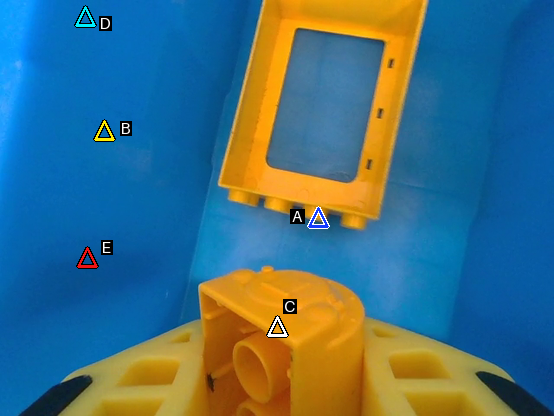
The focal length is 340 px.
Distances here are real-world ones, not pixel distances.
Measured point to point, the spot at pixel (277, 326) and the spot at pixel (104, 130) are seven centimetres apart.
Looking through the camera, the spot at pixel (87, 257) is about nine centimetres away.
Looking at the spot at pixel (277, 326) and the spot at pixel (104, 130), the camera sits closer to the spot at pixel (277, 326).
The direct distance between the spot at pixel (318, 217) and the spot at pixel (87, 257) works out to eight centimetres.
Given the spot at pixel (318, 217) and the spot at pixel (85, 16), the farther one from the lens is the spot at pixel (318, 217).
